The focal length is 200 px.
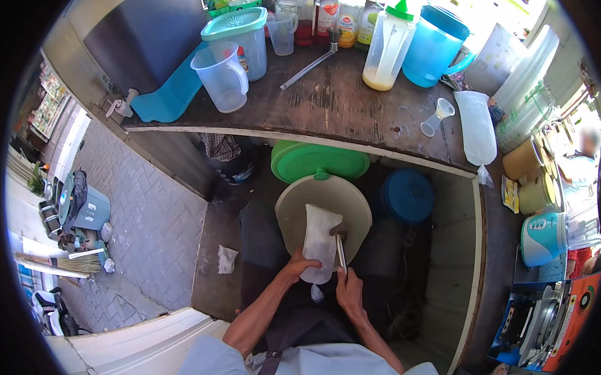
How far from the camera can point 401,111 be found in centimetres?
38.5

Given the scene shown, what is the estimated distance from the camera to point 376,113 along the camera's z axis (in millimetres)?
382

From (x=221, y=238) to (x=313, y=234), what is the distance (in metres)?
0.81

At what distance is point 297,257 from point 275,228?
119 millimetres

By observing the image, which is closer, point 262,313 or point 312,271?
point 262,313

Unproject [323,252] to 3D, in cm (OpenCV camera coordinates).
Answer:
(6.3, 17.9, 52.4)

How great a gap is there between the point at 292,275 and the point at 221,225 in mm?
812

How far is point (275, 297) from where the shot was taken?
0.43 metres

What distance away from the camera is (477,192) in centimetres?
34.3

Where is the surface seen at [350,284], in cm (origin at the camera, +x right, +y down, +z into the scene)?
(12.2, 23.9, 43.8)

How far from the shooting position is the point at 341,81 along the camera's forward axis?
1.366 feet

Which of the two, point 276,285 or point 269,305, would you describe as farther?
point 276,285

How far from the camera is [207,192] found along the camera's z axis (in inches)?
44.49

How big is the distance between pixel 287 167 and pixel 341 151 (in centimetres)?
19.6

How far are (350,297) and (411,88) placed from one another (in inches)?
22.27

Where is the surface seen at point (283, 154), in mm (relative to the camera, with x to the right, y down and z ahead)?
(-55, -105, 620)

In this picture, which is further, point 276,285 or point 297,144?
point 297,144

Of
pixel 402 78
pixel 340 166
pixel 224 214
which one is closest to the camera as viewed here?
pixel 402 78

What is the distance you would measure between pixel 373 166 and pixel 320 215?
85.1 centimetres

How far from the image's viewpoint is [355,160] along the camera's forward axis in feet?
2.12

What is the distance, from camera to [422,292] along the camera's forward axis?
0.94 meters

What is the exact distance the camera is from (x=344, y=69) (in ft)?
1.42

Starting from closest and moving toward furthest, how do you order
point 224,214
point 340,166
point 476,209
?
point 476,209, point 340,166, point 224,214
